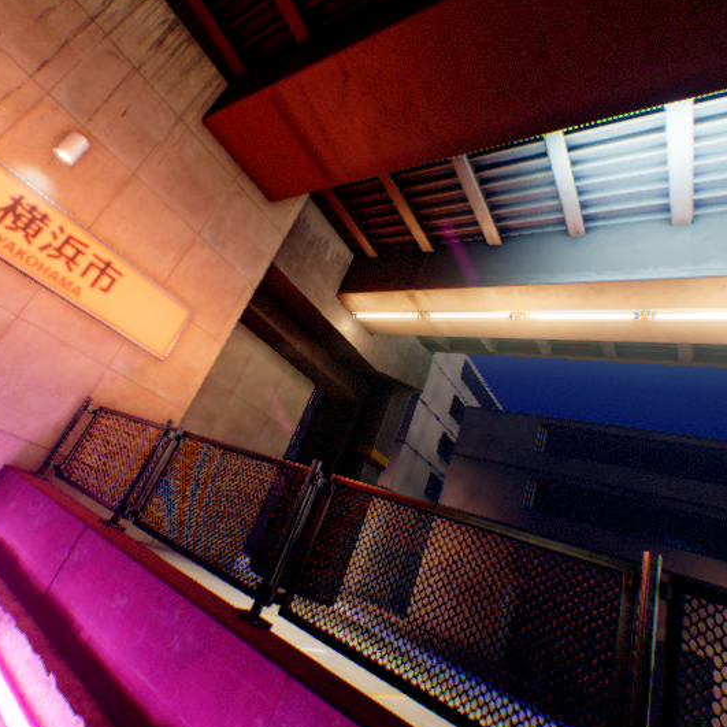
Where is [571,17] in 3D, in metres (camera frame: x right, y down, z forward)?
(2.36, -3.94, 4.82)

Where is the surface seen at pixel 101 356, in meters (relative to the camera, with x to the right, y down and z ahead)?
(-4.36, -0.13, 7.21)

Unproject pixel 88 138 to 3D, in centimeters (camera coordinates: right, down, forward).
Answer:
(-441, -361, 677)

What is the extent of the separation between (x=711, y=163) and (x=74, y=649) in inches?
412

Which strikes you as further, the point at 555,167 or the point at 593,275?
the point at 593,275

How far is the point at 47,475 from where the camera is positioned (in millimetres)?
6600

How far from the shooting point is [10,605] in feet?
13.8

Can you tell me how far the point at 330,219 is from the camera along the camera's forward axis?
1209cm

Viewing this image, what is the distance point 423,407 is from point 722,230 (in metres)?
22.2

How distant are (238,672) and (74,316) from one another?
612cm

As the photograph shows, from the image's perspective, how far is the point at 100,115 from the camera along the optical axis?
6.87 m

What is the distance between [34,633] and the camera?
3903 mm

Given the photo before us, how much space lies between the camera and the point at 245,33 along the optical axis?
8.09 metres

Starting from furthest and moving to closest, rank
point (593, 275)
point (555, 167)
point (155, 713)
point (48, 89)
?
point (593, 275) → point (555, 167) → point (48, 89) → point (155, 713)

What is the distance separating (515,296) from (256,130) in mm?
6284

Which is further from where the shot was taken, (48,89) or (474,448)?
(474,448)

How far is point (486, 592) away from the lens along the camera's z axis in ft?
69.9

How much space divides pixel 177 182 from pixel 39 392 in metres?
4.32

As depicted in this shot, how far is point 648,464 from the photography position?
70.6 feet

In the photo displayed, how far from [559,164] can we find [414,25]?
12.5ft

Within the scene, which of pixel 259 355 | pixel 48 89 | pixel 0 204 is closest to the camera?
pixel 0 204

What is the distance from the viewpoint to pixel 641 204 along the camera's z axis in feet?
27.0

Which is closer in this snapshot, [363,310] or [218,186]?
[218,186]
